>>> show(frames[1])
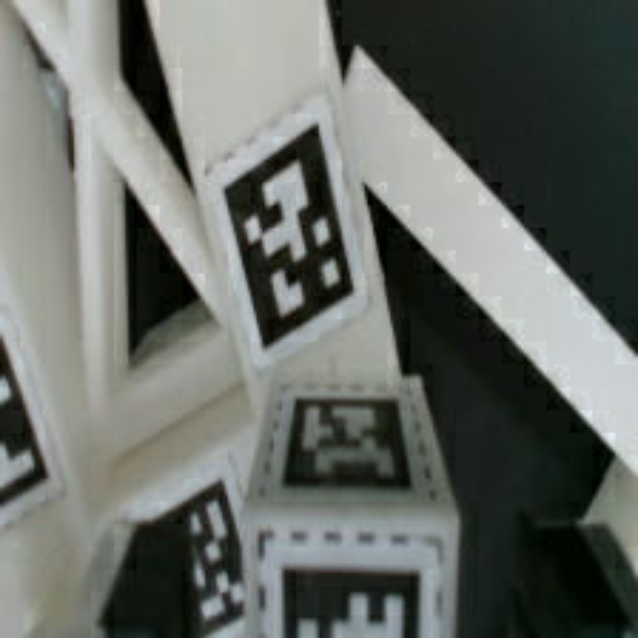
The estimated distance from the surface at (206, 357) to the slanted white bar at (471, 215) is 0.094 m.
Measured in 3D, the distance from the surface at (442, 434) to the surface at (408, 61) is 0.091 m.
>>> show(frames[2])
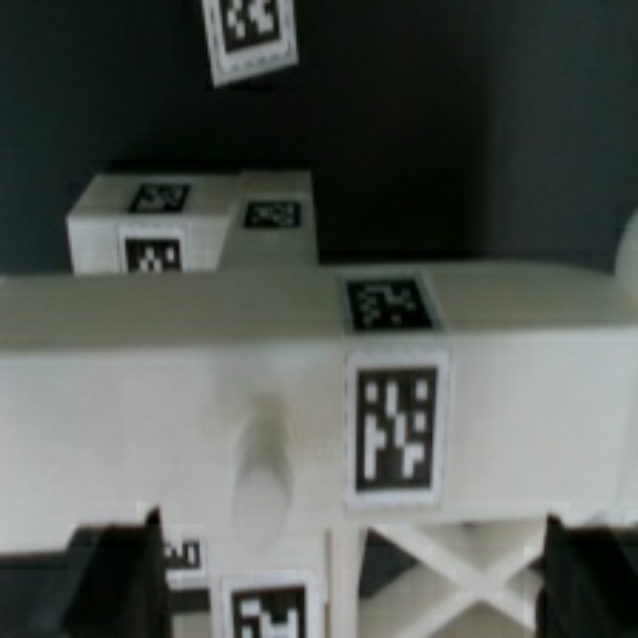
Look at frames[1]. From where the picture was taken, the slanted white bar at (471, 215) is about 0.152 m away.
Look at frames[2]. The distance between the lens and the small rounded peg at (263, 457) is 0.094 m.
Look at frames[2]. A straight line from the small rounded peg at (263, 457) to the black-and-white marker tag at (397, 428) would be 0.035 m long.
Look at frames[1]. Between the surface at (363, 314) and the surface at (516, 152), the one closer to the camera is the surface at (363, 314).
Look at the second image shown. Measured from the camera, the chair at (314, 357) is 0.104 m away.
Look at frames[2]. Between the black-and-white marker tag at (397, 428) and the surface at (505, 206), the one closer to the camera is the black-and-white marker tag at (397, 428).
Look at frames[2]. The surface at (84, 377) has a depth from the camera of 0.101 m.
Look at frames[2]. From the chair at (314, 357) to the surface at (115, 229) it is 0.098 m.
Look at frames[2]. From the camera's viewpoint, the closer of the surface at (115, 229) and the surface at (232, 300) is the surface at (232, 300).
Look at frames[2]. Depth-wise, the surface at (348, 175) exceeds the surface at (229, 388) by 0.094 m.
